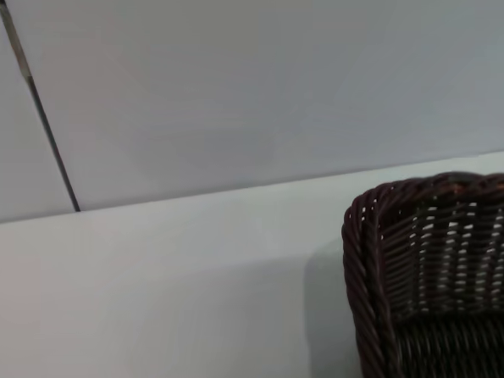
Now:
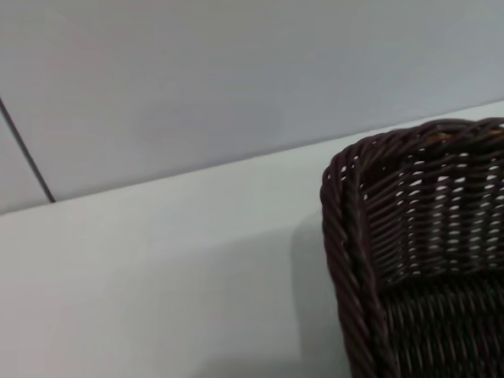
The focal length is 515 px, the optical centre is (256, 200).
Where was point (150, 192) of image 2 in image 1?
[172, 210]
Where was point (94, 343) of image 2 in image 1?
[110, 351]
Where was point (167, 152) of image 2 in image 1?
[192, 173]
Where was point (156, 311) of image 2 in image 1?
[172, 325]
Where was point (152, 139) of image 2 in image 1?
[180, 159]
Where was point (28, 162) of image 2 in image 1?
[60, 171]
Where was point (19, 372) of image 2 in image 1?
[35, 373]
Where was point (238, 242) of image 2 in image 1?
[254, 265]
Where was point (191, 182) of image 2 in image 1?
[212, 204]
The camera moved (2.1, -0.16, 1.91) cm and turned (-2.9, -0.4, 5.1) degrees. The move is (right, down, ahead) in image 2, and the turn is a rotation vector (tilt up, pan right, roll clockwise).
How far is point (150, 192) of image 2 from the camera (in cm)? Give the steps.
Match in image 1: (172, 210)
Lens distortion: small
With the camera's turn undone = (172, 210) rotated by (2.9, 0.4, -5.1) degrees = (176, 191)
Disparity in x = 176 - 150 = 26 px
Pixels from centre = 176 - 256 = -80 px
Depth = (focal length * move right - pixels from centre * move ahead) / disparity = (515 * 2.1 - (-80) * 1.91) / 26 = (1081.5 - (-152.8)) / 26 = 1234.3 / 26 = 47.5 cm
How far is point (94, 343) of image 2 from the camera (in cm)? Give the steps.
Match in image 1: (110, 351)
Lens distortion: small
With the camera's turn undone = (110, 351) rotated by (2.9, 0.4, -5.1) degrees = (128, 335)
Disparity in x = 128 - 94 = 34 px
Pixels from centre = 128 - 256 = -128 px
Depth = (focal length * move right - pixels from centre * move ahead) / disparity = (515 * 2.1 - (-128) * 1.91) / 34 = (1081.5 - (-244.48)) / 34 = 1325.98 / 34 = 39.0 cm
